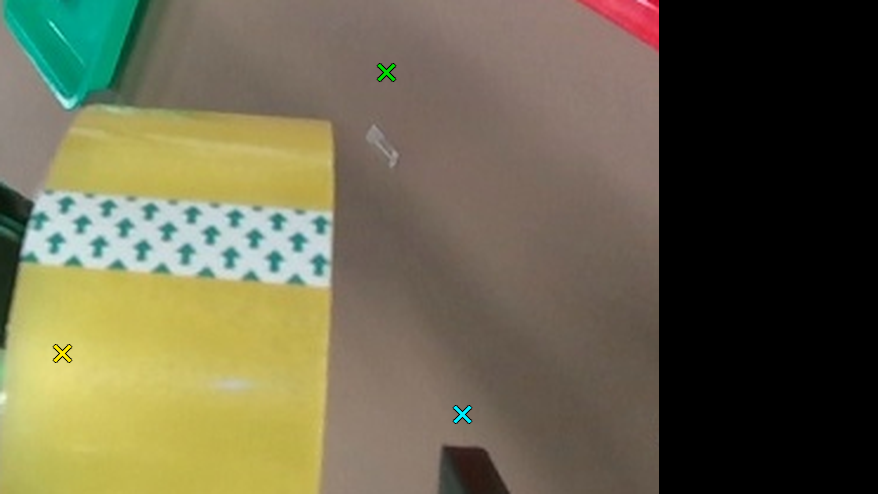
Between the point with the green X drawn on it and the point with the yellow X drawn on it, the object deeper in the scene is the point with the green X drawn on it.
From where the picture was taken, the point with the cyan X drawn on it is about 42.6 cm away.
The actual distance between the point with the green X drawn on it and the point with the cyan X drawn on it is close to 17.6 cm.
